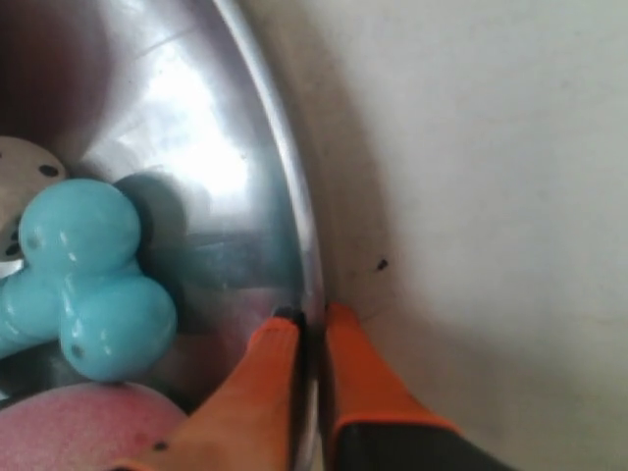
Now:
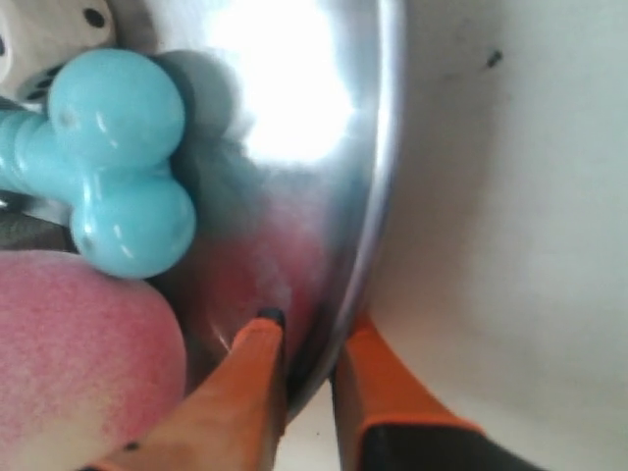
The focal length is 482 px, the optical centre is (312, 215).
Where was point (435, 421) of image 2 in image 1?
on the gripper
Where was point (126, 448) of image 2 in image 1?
on the gripper
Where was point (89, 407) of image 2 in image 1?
out of view
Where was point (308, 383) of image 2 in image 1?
moved
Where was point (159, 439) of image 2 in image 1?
on the gripper
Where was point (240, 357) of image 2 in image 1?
on the gripper
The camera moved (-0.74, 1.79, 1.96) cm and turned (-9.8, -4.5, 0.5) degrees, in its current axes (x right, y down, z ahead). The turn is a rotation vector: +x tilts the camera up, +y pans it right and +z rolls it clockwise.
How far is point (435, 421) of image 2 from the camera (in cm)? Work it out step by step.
Same point in image 1: it moves with the camera, so can't triangulate
Depth by eye ~ 7.1 cm
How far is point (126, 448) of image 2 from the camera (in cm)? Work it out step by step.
Same point in image 1: it moves with the camera, so can't triangulate
Depth by eye ~ 6.3 cm
